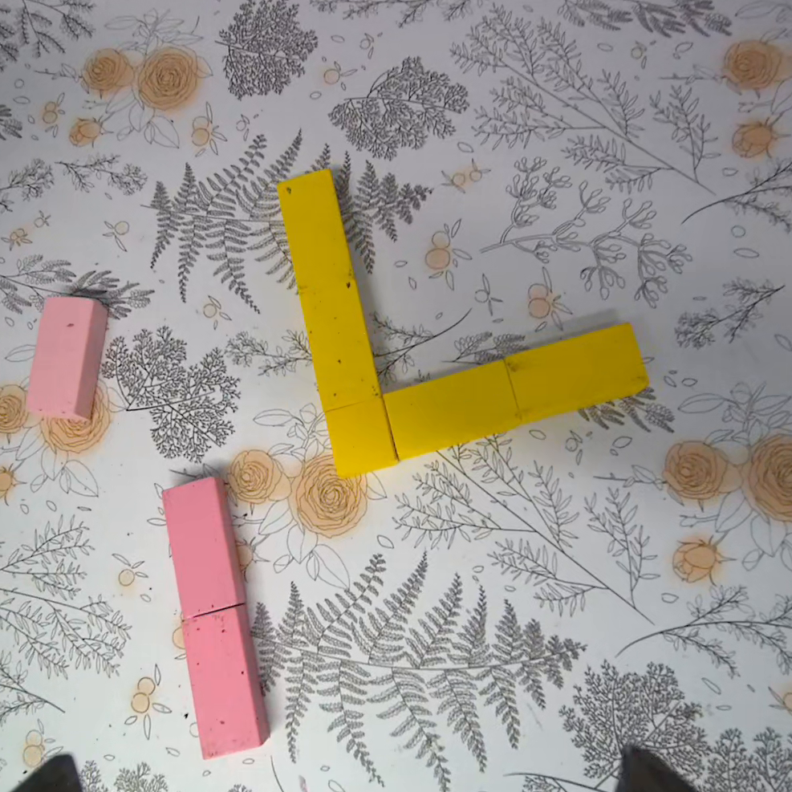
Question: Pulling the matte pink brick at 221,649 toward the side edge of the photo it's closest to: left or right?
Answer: left

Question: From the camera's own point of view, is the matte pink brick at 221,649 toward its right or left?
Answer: left

